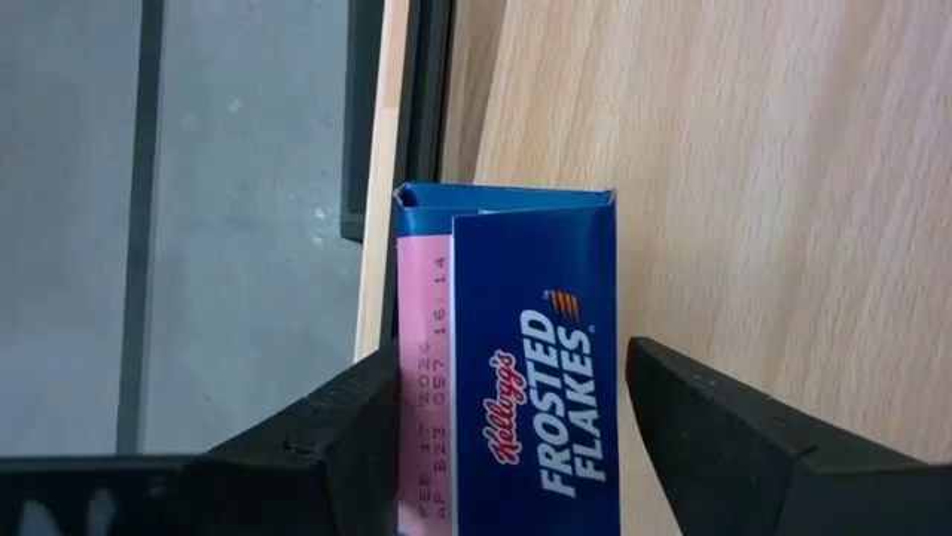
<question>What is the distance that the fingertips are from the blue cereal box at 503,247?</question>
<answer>about 0.034m</answer>
